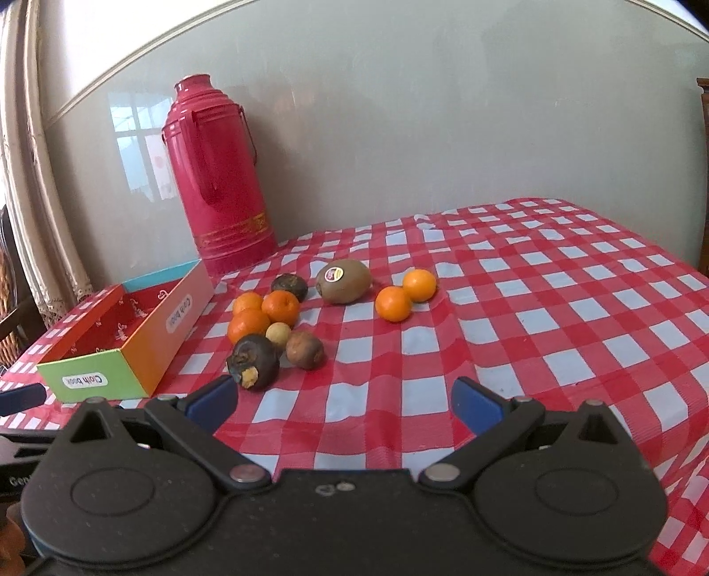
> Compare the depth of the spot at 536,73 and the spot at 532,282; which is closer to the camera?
spot at 532,282
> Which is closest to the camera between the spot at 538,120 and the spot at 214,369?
spot at 214,369
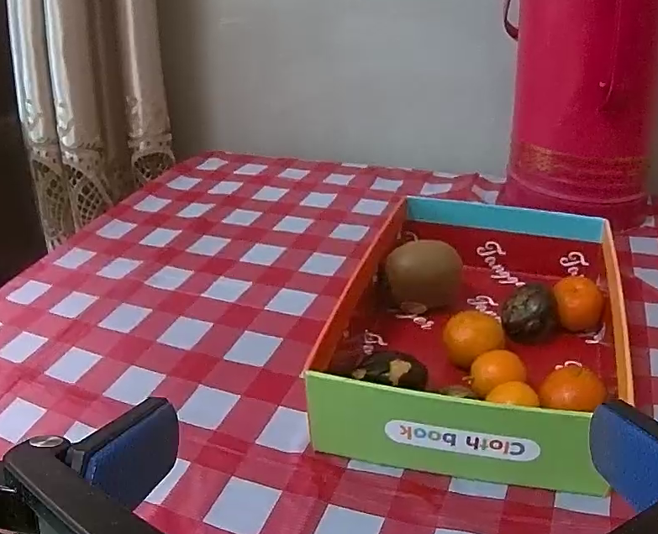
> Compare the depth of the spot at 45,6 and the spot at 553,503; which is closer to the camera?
spot at 553,503
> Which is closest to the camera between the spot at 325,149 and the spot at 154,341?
spot at 154,341
